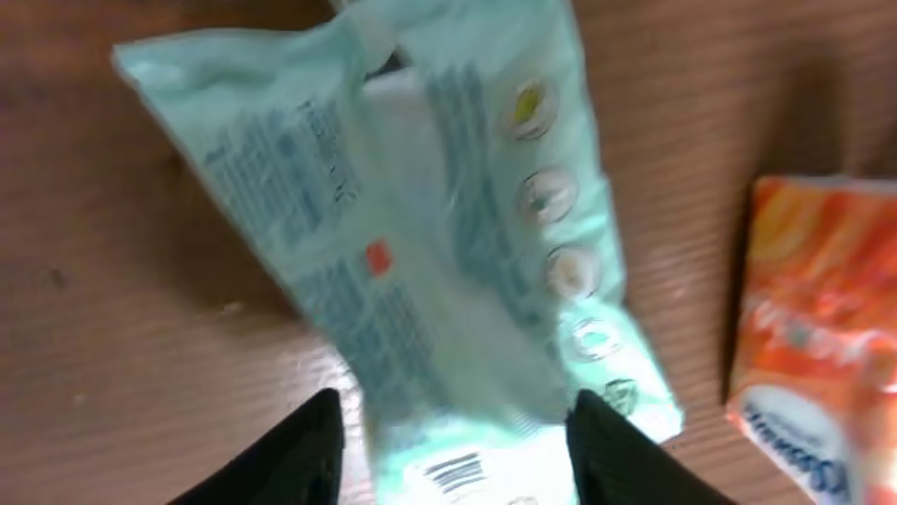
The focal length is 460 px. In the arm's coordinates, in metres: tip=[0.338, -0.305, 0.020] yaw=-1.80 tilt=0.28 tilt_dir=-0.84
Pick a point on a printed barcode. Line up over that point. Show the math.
Printed barcode: pixel (456, 474)
Going straight down, the gripper lands at: (446, 413)
Error right in the image ≈ 0.002 m
Error up in the image ≈ -0.015 m
Image right, in the arm's axes = (cos(yaw), sin(yaw)) = (cos(-1.80), sin(-1.80)) = (-0.227, -0.974)
Image up, in the arm's axes = (-sin(yaw), cos(yaw)) = (0.974, -0.227)
Move = error right × image right + error up × image up = 0.002 × (-0.227, -0.974) + (-0.015) × (0.974, -0.227) = (-0.015, 0.001) m
Target = tip + move = (0.338, -0.305) + (-0.015, 0.001) = (0.323, -0.304) m
Length of the move = √((-0.015)² + 0.001²) = 0.015 m
Lined up before moving (within 0.02 m)? 0.015 < 0.02, so yes
